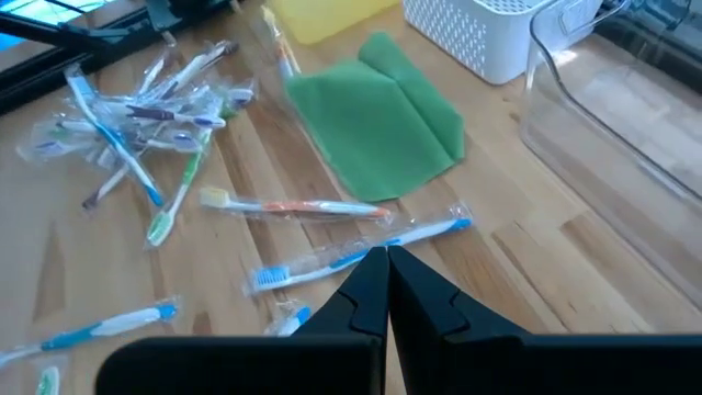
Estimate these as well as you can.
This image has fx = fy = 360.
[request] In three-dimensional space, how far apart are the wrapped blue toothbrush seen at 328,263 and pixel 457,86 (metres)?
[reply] Approximately 0.222 m.
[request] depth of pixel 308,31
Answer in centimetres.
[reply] Its depth is about 42.9 cm.
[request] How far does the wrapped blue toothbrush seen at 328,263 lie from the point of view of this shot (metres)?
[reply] Roughly 0.295 m.
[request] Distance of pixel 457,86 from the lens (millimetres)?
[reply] 364 mm, roughly.
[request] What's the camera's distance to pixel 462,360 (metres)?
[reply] Looks like 0.050 m.
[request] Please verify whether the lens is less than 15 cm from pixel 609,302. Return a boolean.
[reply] false
